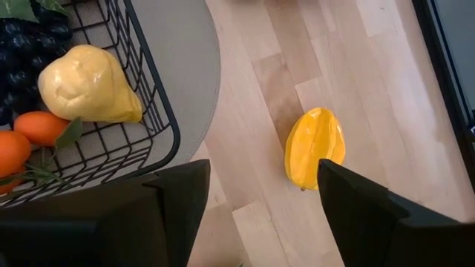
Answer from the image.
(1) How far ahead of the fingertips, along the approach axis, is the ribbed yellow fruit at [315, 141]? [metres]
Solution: 0.162 metres forward.
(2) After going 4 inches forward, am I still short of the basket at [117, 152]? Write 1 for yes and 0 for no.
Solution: 1
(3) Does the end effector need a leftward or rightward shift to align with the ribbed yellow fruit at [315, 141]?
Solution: From what I can see, right.
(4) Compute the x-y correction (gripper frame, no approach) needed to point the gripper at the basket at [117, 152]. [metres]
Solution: Move the gripper 0.147 metres to the left and 0.060 metres down.
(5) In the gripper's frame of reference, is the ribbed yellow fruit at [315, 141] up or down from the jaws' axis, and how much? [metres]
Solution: Move 0.049 metres down.
